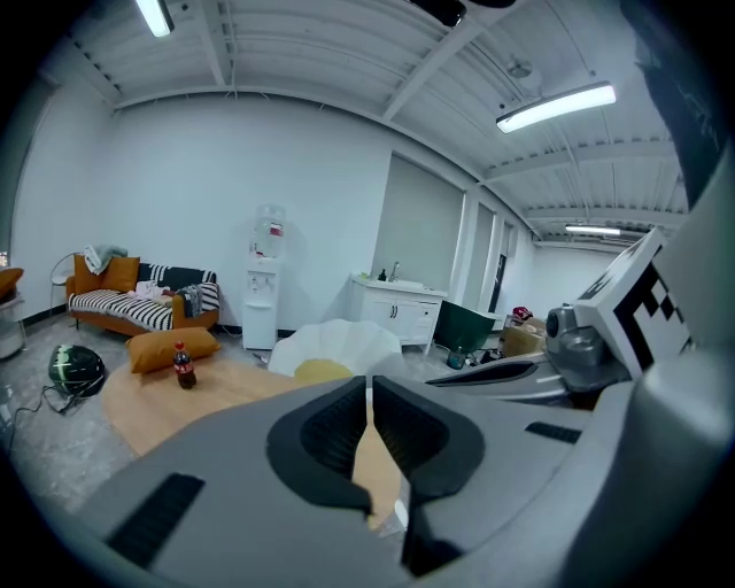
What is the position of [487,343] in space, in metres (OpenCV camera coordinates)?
(2.167, 0.895, 2.699)

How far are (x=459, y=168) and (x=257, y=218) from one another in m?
2.897

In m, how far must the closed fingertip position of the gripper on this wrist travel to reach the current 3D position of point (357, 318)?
1.491

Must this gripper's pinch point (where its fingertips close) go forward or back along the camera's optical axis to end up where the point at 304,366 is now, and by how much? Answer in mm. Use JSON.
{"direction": "forward", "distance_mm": 925}

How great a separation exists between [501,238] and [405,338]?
292.2cm

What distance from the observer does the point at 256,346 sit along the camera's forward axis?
137.5cm

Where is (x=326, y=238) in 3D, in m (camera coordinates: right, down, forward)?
(-0.418, -0.583, 1.729)

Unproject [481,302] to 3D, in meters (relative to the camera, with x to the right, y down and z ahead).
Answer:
(2.267, 0.164, 3.069)

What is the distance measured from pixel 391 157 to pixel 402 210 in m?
0.717

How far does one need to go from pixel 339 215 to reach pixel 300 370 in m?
1.507

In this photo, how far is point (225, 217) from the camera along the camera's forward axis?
130.7cm

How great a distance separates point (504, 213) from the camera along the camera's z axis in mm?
2821

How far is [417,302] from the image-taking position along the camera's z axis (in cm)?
173.8

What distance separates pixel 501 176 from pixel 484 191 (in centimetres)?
63.6

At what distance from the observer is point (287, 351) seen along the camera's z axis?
1075mm

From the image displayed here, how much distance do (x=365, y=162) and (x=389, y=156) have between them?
1.161ft

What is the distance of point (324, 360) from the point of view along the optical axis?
3.809 ft

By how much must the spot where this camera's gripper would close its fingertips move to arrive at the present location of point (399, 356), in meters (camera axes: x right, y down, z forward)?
(0.188, 0.329, 0.909)

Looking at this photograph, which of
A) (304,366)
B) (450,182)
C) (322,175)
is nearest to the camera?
(304,366)

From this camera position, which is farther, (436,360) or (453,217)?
(453,217)

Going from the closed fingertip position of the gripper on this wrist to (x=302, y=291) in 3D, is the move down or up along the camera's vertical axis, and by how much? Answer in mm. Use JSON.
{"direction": "up", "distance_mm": 87}

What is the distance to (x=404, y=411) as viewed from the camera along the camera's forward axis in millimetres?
73

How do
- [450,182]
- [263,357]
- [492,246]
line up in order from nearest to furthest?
[263,357], [450,182], [492,246]

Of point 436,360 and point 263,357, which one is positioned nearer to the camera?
point 263,357

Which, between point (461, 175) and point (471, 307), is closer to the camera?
point (461, 175)

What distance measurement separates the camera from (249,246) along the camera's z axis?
1245 millimetres

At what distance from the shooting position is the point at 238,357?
1.205 m
